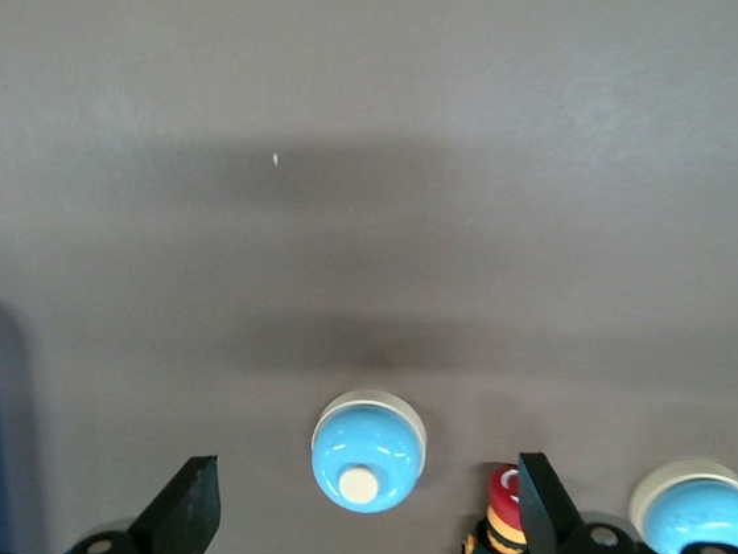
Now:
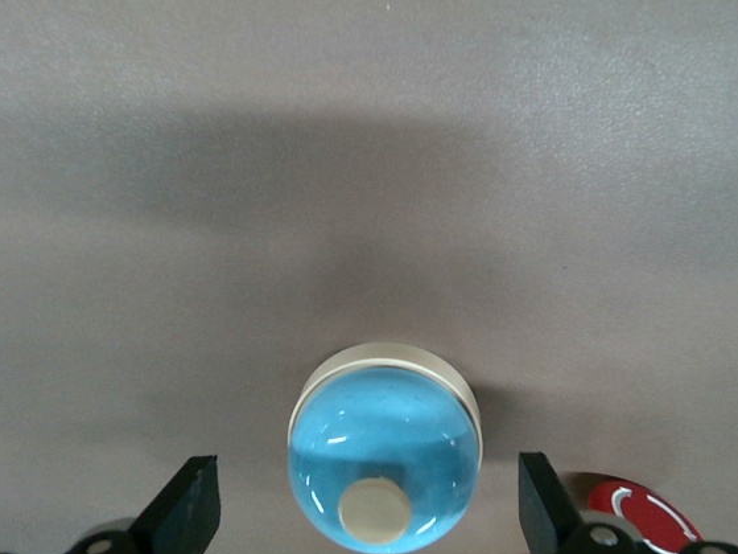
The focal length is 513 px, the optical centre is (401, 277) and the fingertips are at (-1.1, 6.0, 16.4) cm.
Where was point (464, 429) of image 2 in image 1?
[412, 442]
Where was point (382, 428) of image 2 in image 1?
[363, 440]
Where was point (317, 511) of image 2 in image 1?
[325, 482]
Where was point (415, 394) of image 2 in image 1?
[384, 423]
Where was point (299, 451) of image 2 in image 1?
[317, 453]
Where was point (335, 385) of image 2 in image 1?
[338, 416]
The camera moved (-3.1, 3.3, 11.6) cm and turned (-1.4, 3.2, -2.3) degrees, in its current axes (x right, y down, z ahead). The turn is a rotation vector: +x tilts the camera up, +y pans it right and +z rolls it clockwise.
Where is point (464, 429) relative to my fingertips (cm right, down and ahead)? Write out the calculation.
Match in image 1: (412, 442)
Lens distortion: small
With the camera's turn undone = (412, 442) rotated by (1.4, -3.2, 2.3) degrees = (377, 428)
Parallax in x = 377 - 464 = -87 px
Pixels from centre = 377 - 401 = -24 px
Depth = (focal length * move right - pixels from centre * move ahead) / parallax = (513 * (-3.1) - (-24) * 11.6) / (-87) = (-1590.3 - (-278.4)) / (-87) = -1311.9 / (-87) = 15.1 cm
Right of the camera = (x - centre x) * depth / focal length = (464 - 401) * 15.1 / 513 = 1.9 cm
Down from the camera = (y - centre y) * depth / focal length = (429 - 277) * 15.1 / 513 = 4.5 cm
From the fingertips = (right, down, depth) - fingertips = (1.9, 4.5, 15.1) - (-1.1, 6.0, 16.4) = (3.0, -1.5, -1.3) cm
If I closed now, would that point be between the fingertips? maybe
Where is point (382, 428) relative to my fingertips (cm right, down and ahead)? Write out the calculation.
Match in image 1: (363, 440)
Lens distortion: small
With the camera's turn undone = (363, 440) rotated by (1.4, -3.2, 2.3) degrees = (328, 425)
Parallax in x = 328 - 382 = -54 px
Pixels from centre = 328 - 401 = -73 px
Depth = (focal length * move right - pixels from centre * move ahead) / parallax = (513 * (-3.1) - (-73) * 11.6) / (-54) = (-1590.3 - (-846.8)) / (-54) = -743.5 / (-54) = 13.8 cm
Right of the camera = (x - centre x) * depth / focal length = (382 - 401) * 13.8 / 513 = -0.5 cm
Down from the camera = (y - centre y) * depth / focal length = (428 - 277) * 13.8 / 513 = 4.1 cm
From the fingertips = (right, down, depth) - fingertips = (-0.5, 4.1, 13.8) - (-1.1, 6.0, 16.4) = (0.6, -1.9, -2.6) cm
If I closed now, would that point be between the fingertips? no
